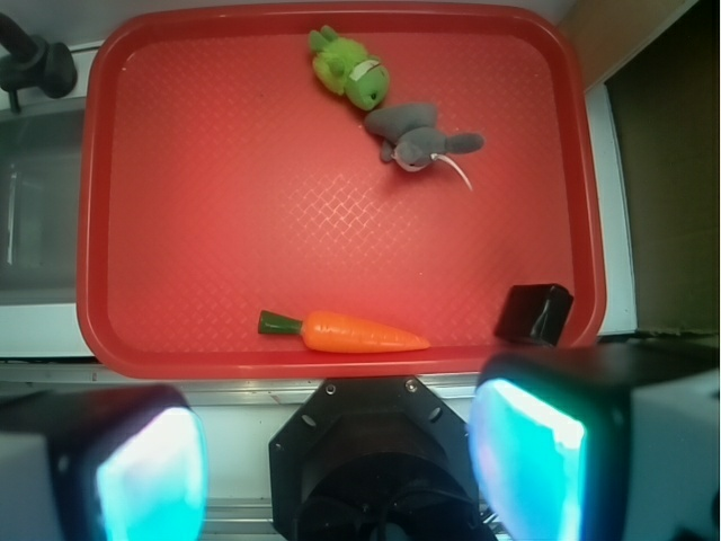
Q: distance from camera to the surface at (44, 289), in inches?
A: Close to 11.4 in.
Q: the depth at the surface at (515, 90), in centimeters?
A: That's 30.8 cm.
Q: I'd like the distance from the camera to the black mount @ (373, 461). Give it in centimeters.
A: The depth is 19.6 cm.
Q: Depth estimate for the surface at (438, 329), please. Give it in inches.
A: Depth: 11.5 in.
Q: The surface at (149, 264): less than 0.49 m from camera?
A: yes
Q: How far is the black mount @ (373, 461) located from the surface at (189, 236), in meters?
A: Around 0.213 m, point to point.
